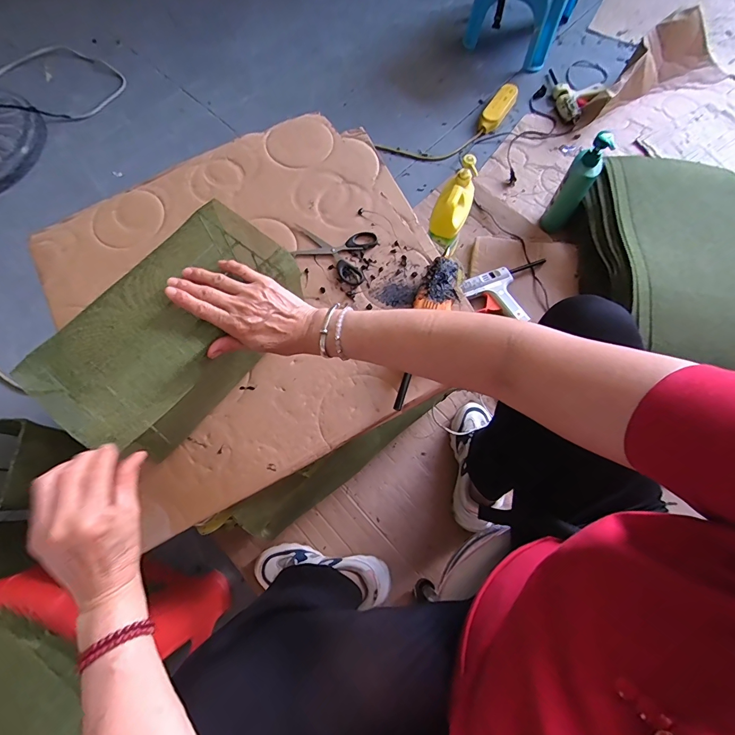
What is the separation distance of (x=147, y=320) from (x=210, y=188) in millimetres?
348

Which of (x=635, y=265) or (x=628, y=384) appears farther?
(x=635, y=265)

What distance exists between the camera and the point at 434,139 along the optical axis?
111.3 centimetres

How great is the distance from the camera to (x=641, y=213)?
0.86 m

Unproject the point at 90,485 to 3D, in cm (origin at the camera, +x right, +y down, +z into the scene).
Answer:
(-24.0, 10.2, 32.5)

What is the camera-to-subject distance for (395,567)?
0.76 m

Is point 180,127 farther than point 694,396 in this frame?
Yes

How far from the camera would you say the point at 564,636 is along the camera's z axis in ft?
0.87

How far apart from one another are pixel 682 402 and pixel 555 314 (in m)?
0.30

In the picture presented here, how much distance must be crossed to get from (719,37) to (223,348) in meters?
1.87

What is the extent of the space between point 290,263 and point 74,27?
1713 millimetres

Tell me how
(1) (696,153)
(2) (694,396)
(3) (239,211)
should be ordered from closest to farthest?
(2) (694,396), (3) (239,211), (1) (696,153)

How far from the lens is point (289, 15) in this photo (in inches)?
53.76

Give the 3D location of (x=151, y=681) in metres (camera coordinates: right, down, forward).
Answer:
(-0.171, 0.248, 0.297)

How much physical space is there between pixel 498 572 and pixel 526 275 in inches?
29.54

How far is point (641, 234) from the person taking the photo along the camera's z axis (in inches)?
32.88

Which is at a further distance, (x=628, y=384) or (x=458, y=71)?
(x=458, y=71)

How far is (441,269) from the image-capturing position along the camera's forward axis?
1.804ft

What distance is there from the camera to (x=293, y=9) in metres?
1.39

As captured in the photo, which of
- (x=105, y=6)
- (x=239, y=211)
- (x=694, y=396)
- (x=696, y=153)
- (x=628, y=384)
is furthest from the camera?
(x=105, y=6)

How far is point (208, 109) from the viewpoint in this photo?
1.16 m

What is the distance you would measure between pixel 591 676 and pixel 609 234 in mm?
917

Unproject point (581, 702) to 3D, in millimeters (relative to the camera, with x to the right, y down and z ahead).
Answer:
(131, 205, 230)
